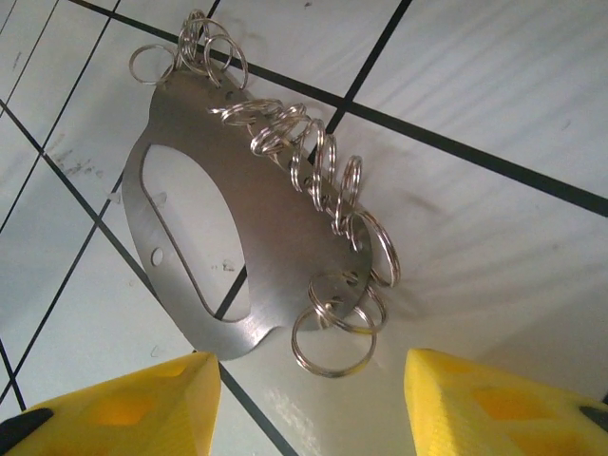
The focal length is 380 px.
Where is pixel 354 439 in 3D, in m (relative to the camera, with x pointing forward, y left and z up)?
(0.101, -0.014, -0.056)

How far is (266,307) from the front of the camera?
12.5cm

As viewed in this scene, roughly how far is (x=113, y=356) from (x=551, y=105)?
18.2 centimetres

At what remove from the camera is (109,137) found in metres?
0.21

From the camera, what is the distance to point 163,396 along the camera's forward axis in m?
0.07

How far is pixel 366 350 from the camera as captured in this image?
0.10 meters

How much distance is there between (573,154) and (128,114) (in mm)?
199

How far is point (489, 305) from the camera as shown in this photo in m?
0.09

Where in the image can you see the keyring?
(275,218)

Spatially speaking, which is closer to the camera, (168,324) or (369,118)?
(369,118)

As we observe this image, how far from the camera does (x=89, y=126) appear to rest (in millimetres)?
220

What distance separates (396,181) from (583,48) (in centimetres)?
5.6

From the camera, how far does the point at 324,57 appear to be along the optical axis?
13.7cm

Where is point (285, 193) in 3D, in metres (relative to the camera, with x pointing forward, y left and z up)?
(0.132, 0.006, 0.013)

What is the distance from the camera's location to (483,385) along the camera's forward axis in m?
0.07

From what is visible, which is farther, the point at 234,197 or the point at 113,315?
the point at 113,315

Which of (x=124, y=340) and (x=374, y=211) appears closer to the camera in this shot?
(x=374, y=211)

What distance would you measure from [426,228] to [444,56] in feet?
0.17
